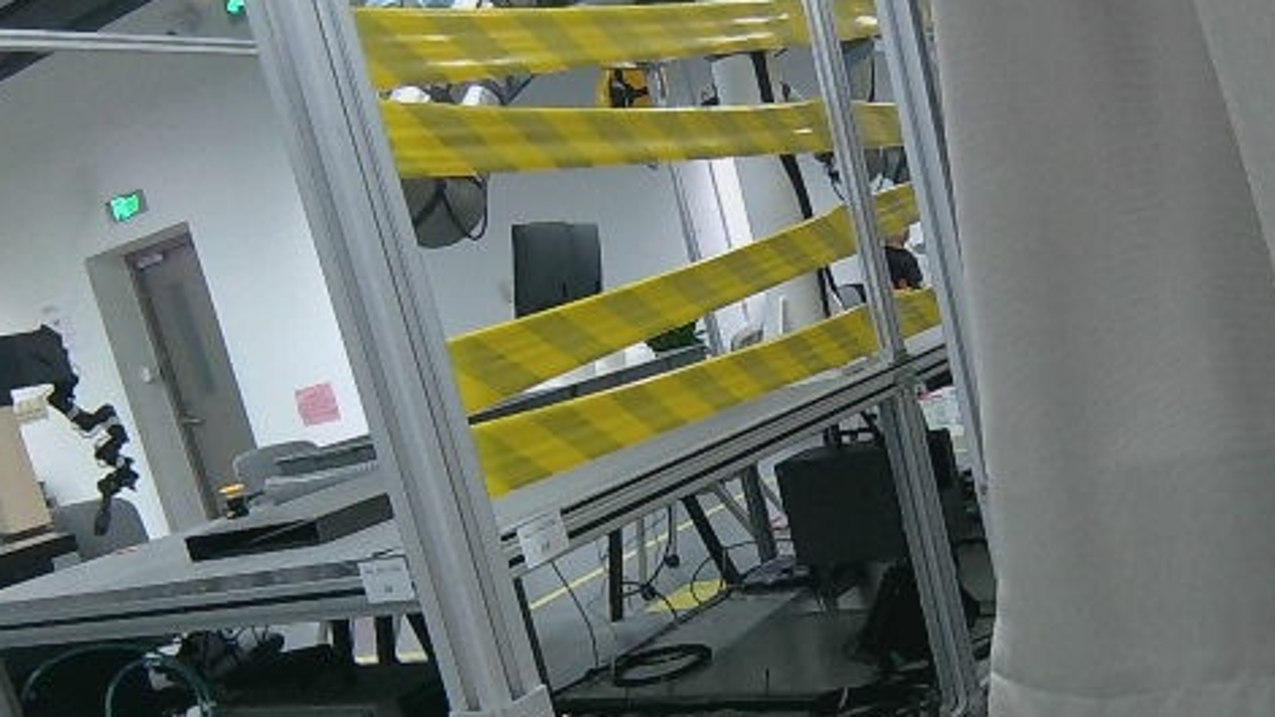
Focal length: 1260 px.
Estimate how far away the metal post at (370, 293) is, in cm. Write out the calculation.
True span: about 3.9 cm
Endpoints: (335, 304), (426, 278)
Span in the image = sqrt((426 - 335)^2 + (304 - 278)^2) = 95 px
Depth = focal length * true span / span in the image = 1260 * 3.9 / 95 = 51.7 cm
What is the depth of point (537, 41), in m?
1.638
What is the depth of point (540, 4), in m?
1.839
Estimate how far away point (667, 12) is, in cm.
191.6
